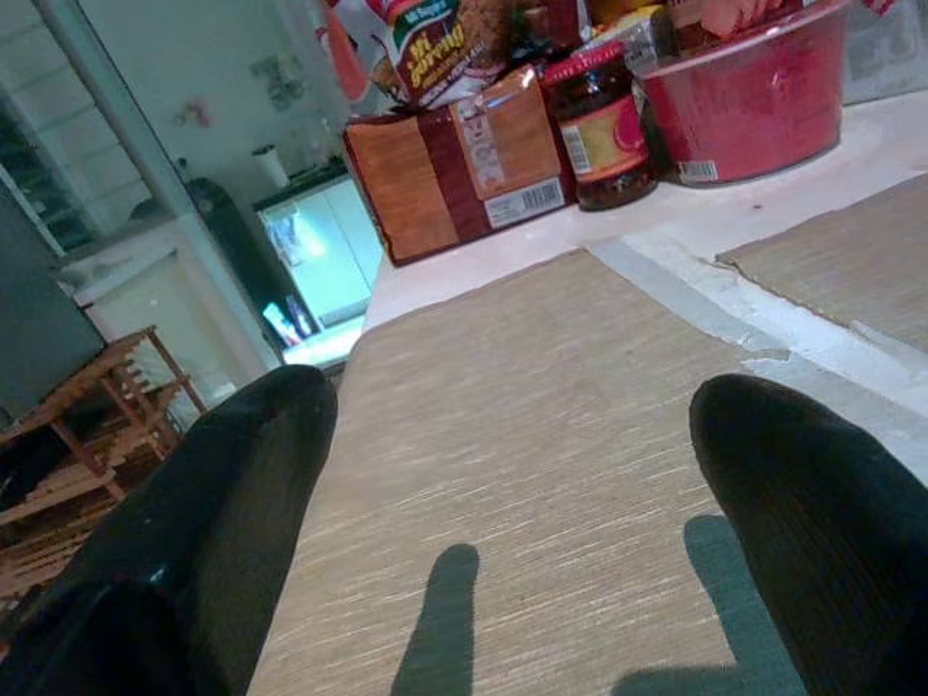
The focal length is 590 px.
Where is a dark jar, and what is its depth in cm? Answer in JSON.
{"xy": [587, 87], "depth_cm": 40.5}
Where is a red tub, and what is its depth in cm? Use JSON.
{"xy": [748, 108], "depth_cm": 35.5}
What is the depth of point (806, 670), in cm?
7.2
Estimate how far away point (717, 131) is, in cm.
37.1
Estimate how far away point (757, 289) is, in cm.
25.5
